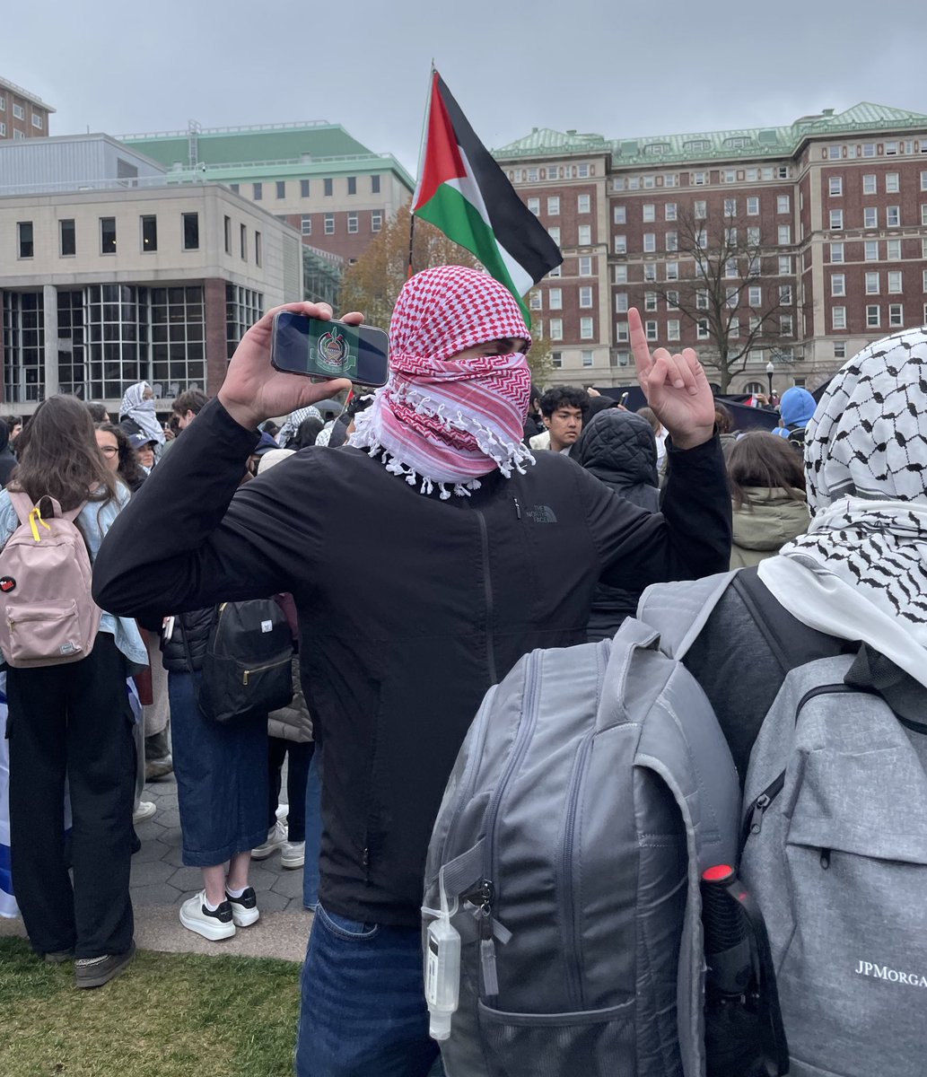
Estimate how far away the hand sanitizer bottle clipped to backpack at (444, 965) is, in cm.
135.9
